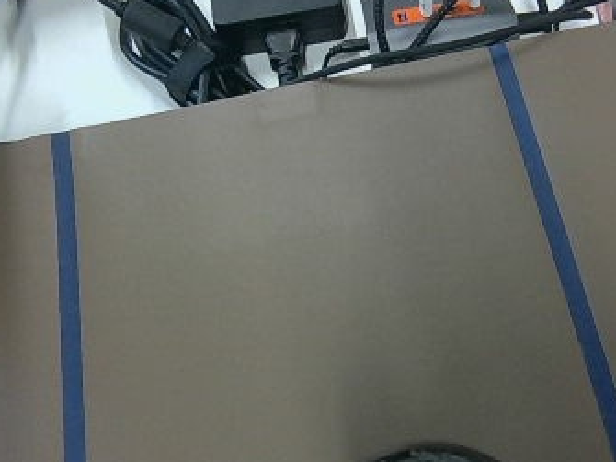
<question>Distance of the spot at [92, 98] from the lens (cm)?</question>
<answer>In camera coordinates, the spot at [92, 98] has a depth of 56.4 cm.</answer>
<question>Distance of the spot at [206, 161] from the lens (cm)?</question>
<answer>In camera coordinates, the spot at [206, 161] has a depth of 45.2 cm.</answer>
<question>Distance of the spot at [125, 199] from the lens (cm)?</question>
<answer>In camera coordinates, the spot at [125, 199] has a depth of 44.9 cm.</answer>
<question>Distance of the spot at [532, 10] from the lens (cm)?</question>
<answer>In camera coordinates, the spot at [532, 10] has a depth of 53.6 cm.</answer>
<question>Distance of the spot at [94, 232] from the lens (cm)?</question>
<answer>In camera coordinates, the spot at [94, 232] has a depth of 44.4 cm.</answer>
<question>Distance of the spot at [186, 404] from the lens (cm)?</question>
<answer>In camera coordinates, the spot at [186, 404] has a depth of 40.1 cm.</answer>
